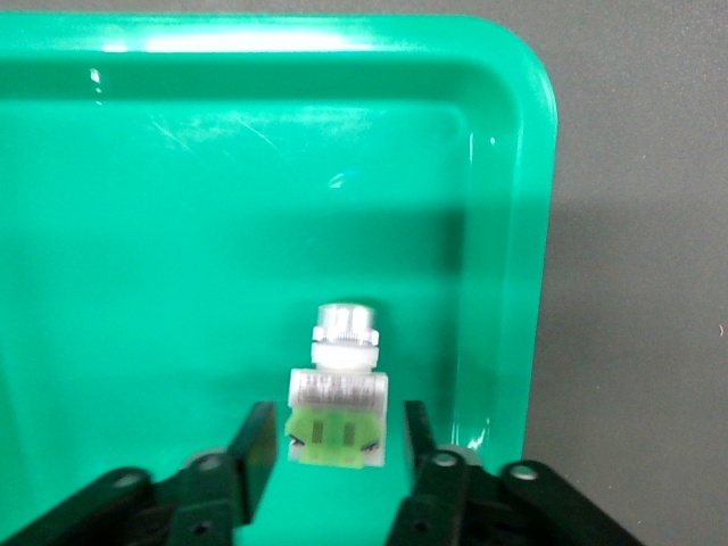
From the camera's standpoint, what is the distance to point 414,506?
0.091 m

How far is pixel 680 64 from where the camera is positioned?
0.565 ft

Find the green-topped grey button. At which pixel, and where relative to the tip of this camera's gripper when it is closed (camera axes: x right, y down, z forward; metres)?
(337,398), offset (-0.002, -0.013, 0.015)

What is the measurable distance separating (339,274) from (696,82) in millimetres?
163

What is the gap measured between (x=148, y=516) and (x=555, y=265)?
0.572 ft

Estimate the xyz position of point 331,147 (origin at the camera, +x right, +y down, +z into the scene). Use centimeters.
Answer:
(-1.5, -5.3, 17.8)

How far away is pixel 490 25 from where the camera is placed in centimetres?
14.1

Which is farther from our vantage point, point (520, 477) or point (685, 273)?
point (685, 273)

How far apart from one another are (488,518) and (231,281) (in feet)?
0.451

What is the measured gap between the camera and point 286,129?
17.6 cm

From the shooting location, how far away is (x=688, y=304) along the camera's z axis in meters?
0.200

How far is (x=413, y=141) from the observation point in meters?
0.178

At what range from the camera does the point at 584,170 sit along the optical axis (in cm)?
18.3

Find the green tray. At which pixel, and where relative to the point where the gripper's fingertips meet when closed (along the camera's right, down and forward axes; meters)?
(499,149), offset (0.059, -0.109, -0.003)

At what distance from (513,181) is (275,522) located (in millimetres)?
205

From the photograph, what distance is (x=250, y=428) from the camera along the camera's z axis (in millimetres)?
140

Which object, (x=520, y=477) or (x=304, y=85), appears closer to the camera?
(x=520, y=477)

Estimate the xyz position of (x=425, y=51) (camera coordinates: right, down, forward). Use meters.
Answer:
(0.019, -0.075, 0.145)

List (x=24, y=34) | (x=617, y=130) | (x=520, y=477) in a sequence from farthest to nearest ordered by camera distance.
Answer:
(x=617, y=130)
(x=24, y=34)
(x=520, y=477)
